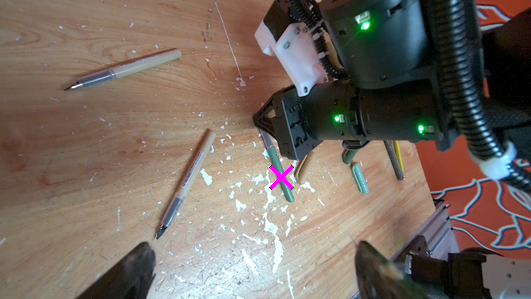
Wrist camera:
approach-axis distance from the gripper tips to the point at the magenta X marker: 18.5 centimetres.
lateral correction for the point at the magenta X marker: Right.
